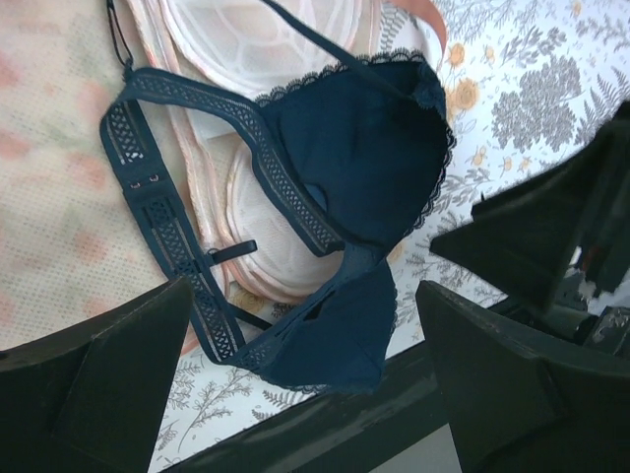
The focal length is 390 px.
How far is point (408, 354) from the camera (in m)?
0.412
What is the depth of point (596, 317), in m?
0.428
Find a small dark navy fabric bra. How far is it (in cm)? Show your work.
Pixel: (350, 143)
Edge pixels: (101, 138), (406, 234)
Apparent size = √((406 - 101)² + (234 - 138)²) = 320 px
Real size ≈ 22.8 cm
Distance = focal length · real size / apparent size = 390 · 22.8 / 320 = 27.8 cm
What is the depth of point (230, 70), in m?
0.268
